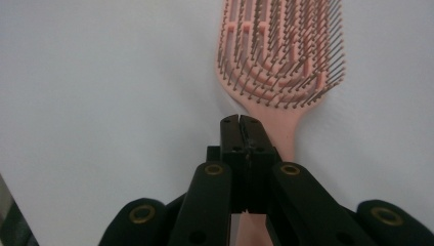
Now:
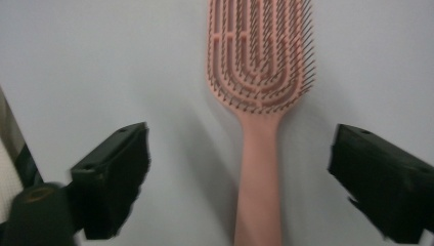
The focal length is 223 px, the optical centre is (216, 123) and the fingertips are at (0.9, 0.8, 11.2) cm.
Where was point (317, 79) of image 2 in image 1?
[347, 74]
